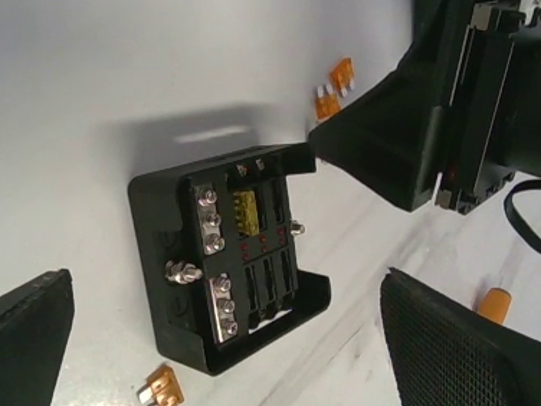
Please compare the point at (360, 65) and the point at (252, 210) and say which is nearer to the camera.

The point at (252, 210).

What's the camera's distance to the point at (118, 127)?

230 millimeters.

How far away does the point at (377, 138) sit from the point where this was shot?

281 millimeters.

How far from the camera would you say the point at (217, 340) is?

242 millimeters.

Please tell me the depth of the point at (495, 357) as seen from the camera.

90 millimeters.

